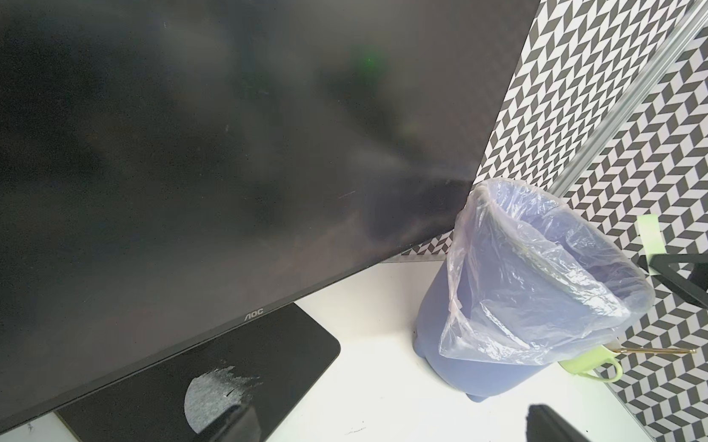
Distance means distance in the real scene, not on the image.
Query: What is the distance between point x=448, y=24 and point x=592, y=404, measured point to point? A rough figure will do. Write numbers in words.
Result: sixty-nine centimetres
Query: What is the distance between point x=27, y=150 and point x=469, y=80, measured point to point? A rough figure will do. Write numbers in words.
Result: thirty-one centimetres
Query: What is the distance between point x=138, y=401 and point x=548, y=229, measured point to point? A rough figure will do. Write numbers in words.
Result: sixty centimetres
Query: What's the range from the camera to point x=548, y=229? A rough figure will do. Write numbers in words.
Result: forty-six centimetres
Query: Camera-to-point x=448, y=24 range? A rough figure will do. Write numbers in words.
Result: twenty-three centimetres
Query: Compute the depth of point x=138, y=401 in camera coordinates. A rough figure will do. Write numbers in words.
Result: thirty centimetres
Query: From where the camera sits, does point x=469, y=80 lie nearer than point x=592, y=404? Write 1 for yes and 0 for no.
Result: 1
